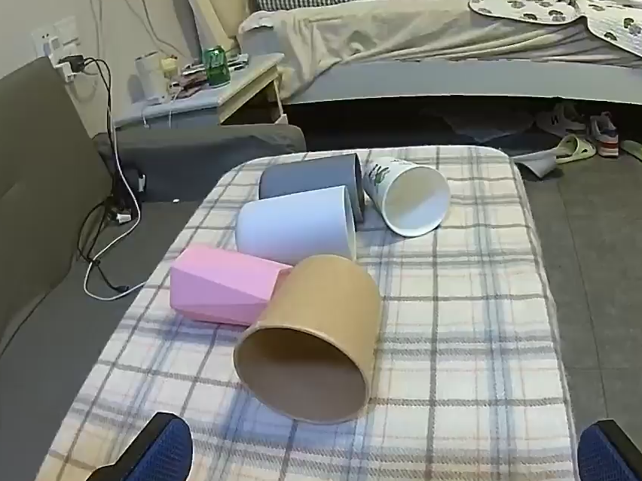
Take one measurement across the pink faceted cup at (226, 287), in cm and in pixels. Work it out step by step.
Physical size ≈ 6.1 cm
Edges: (219, 324), (234, 250)
Apparent size = √((234 − 219)² + (324 − 250)²) = 76 px
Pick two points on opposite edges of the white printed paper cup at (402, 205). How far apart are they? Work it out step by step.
Physical size ≈ 7.2 cm
Edges: (395, 233), (413, 163)
Apparent size = √((413 − 395)² + (233 − 163)²) = 72 px
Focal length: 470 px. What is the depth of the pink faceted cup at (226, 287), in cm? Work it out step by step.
Distance = focal length × physical size / apparent size = 470 × 6.1 / 76 = 37.7 cm
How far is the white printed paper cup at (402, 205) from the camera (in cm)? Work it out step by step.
Distance = focal length × physical size / apparent size = 470 × 7.2 / 72 = 47.0 cm
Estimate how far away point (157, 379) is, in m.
0.344
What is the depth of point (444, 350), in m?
0.342
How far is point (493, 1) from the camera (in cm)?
135.4
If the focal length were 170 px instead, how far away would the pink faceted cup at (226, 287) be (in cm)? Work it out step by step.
Distance = focal length × physical size / apparent size = 170 × 6.1 / 76 = 13.6 cm
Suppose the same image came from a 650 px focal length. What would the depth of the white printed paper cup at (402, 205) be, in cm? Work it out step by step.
Distance = focal length × physical size / apparent size = 650 × 7.2 / 72 = 65.0 cm
